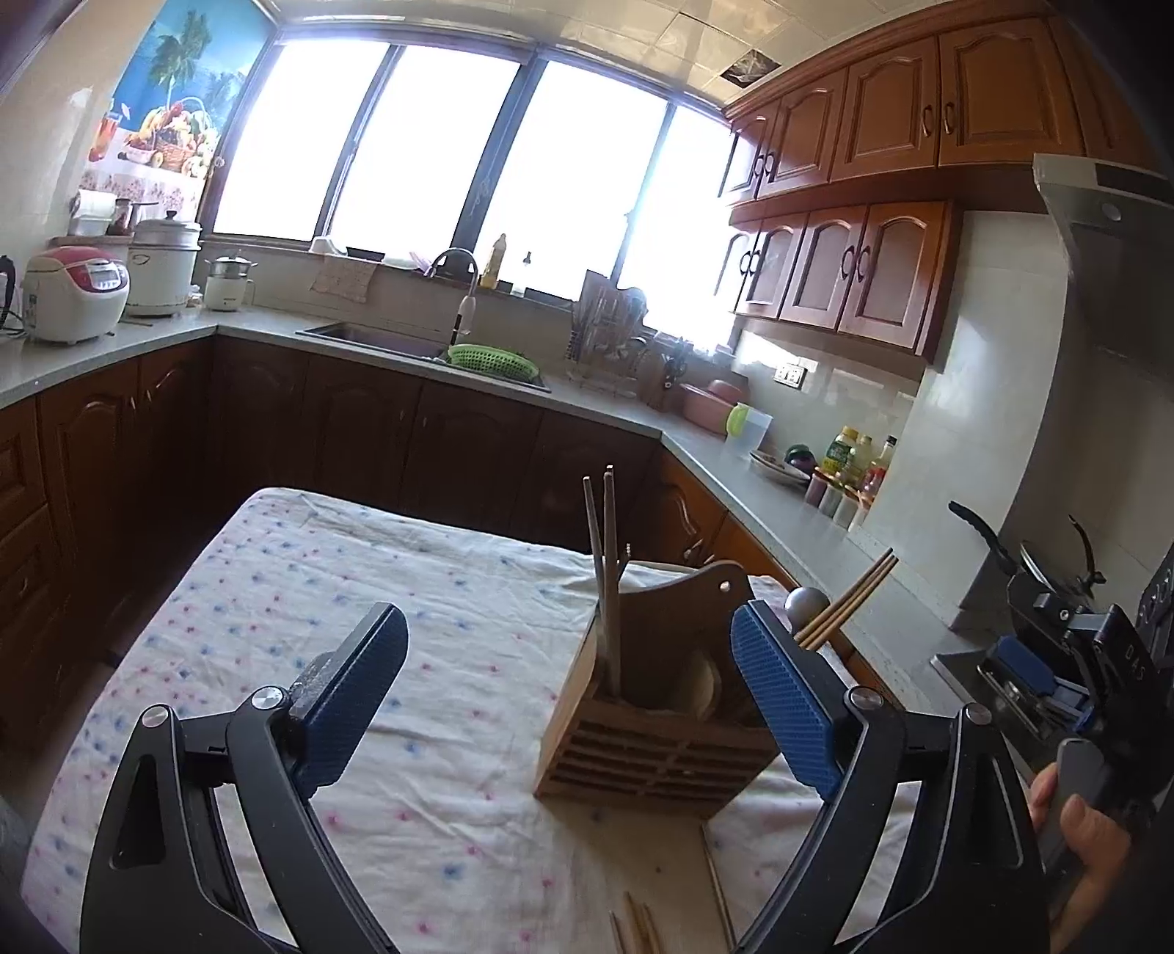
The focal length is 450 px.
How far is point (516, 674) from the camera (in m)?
0.367
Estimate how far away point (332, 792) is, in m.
0.205
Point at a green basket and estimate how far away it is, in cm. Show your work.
Location: (483, 359)
Opposite edges: (448, 352), (539, 371)
Size in the image = √((539 - 448)² + (371 - 352)²) = 93 px
Real size ≈ 28.8 cm
Depth = focal length × real size / size in the image = 450 × 28.8 / 93 = 139.4 cm
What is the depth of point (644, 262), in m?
1.837
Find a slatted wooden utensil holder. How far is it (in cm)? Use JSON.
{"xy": [629, 753], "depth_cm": 23.4}
